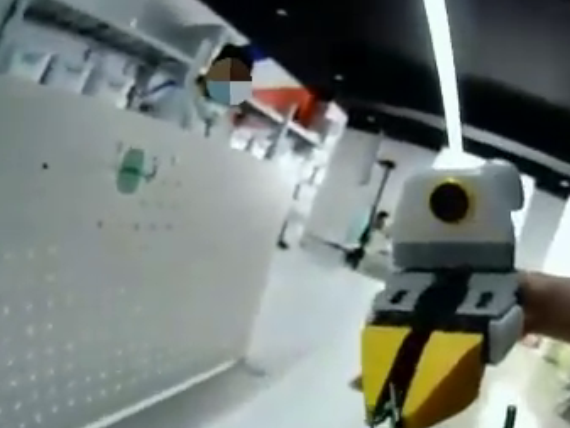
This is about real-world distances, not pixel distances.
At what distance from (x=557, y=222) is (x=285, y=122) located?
162.20 inches

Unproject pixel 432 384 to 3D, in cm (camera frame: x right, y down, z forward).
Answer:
(4.4, 5.2, 9.4)

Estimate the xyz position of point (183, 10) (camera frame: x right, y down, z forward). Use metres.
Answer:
(-1.029, -1.864, 2.832)

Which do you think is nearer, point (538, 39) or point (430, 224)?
point (430, 224)

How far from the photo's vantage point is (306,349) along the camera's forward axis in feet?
2.625

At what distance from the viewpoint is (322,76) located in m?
4.436

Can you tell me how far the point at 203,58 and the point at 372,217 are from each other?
70.83 inches

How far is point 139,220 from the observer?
385 millimetres

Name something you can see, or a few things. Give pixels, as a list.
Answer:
- white perforated mounting plate (21, 301)

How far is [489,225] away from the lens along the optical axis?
176 mm

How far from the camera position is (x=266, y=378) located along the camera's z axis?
0.621 meters

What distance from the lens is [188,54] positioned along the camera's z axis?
2.781 m

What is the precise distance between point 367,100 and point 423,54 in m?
1.668

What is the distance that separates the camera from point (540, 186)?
445.7cm

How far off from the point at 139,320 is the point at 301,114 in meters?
4.698

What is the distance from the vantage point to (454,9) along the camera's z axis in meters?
2.318

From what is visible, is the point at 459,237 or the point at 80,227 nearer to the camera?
the point at 459,237

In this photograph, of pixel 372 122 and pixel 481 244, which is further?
pixel 372 122
